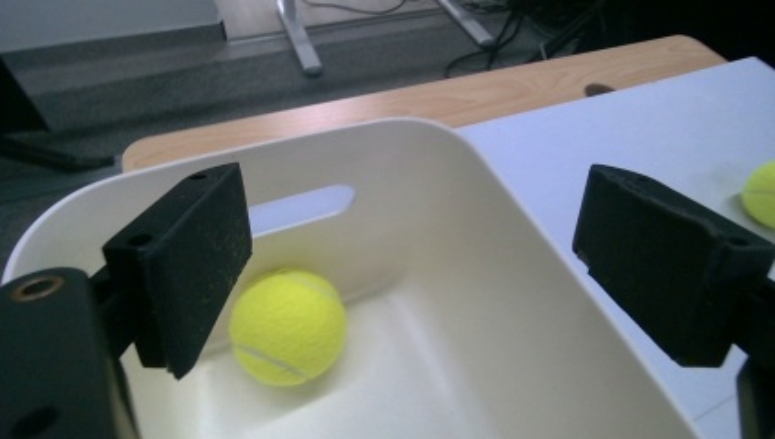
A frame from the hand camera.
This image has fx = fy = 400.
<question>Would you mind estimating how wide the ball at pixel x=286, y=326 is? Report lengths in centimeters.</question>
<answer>6 centimeters</answer>
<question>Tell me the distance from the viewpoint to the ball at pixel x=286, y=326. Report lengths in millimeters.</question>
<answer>211 millimeters</answer>
